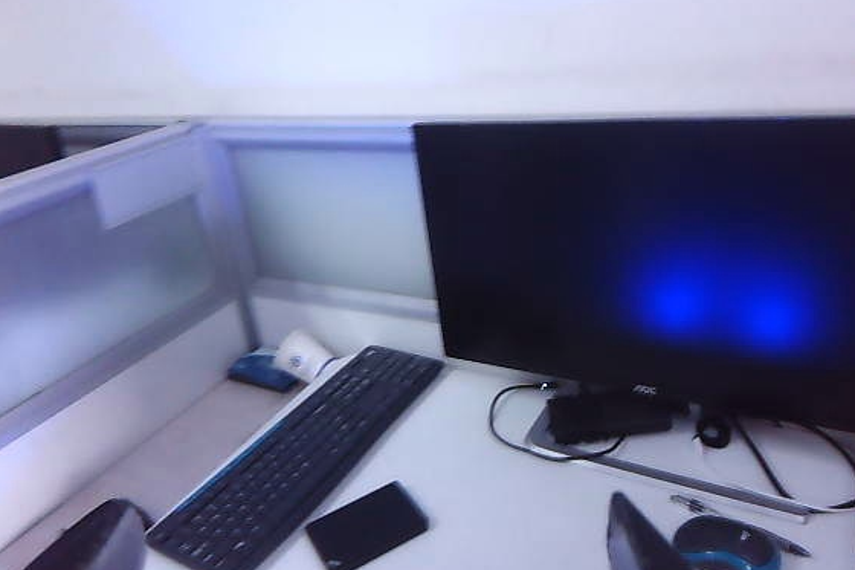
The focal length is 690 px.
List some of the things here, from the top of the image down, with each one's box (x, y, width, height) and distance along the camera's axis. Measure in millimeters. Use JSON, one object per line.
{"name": "blue tissue pack", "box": [227, 350, 71, 43], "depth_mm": 1184}
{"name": "pen", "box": [670, 495, 142, 63], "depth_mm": 742}

